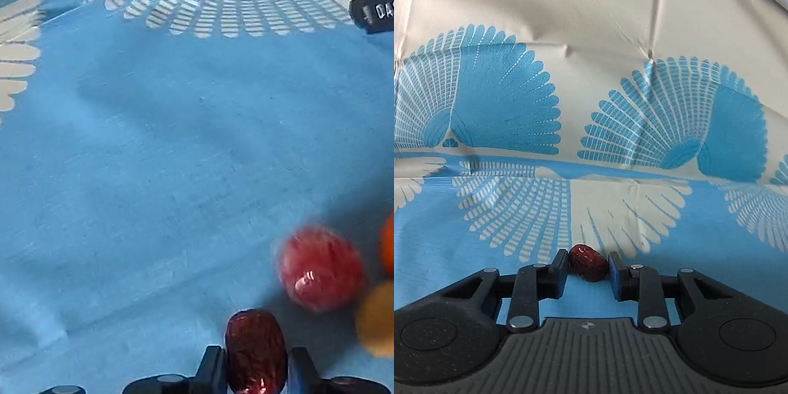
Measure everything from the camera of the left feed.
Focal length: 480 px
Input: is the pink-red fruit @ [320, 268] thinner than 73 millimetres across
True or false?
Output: True.
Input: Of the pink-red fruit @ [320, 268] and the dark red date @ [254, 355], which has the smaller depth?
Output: The dark red date.
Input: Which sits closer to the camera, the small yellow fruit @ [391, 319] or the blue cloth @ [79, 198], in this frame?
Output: The small yellow fruit.
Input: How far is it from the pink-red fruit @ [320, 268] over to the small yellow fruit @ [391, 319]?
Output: About 31 millimetres.
